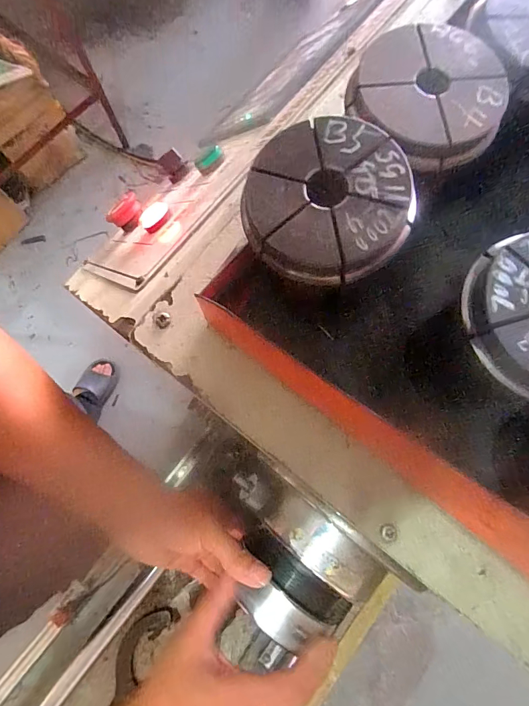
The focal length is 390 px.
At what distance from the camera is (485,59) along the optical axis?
0.176 meters

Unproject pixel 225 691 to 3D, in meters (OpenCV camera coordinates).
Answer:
(-0.033, 0.286, 0.333)

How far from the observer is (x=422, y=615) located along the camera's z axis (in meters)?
1.182

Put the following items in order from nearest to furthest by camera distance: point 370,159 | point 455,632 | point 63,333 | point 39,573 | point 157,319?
point 370,159, point 157,319, point 39,573, point 455,632, point 63,333

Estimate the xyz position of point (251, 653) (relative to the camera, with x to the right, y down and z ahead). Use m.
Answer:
(-0.011, 0.259, 0.340)

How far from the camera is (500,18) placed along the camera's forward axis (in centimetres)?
18.5

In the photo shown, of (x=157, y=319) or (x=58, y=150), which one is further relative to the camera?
(x=58, y=150)

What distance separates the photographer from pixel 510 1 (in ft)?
0.608

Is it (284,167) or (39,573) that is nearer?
(284,167)

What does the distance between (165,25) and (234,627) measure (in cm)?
231.7

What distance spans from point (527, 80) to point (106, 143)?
5.730ft

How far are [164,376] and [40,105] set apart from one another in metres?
0.940

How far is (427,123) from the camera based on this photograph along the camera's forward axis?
172 mm

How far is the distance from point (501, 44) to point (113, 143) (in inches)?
68.03

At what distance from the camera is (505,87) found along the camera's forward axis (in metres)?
0.174

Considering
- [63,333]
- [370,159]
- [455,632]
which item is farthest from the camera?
[63,333]

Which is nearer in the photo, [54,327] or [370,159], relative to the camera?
[370,159]

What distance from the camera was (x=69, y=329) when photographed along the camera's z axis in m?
1.460

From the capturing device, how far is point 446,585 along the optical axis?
0.724ft

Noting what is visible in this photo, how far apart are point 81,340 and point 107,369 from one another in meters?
0.198

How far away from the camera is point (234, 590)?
357 millimetres

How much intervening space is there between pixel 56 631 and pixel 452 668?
50.17 inches

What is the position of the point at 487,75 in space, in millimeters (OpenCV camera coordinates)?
(99, -123, 175)
